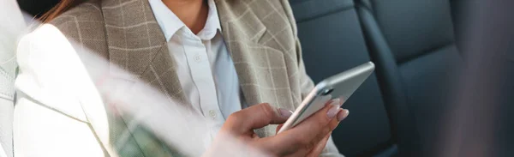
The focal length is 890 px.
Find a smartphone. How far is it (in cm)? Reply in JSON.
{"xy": [330, 92], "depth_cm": 99.5}
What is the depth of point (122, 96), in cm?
115.4
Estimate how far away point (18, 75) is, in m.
1.119
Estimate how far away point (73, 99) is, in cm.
111.2
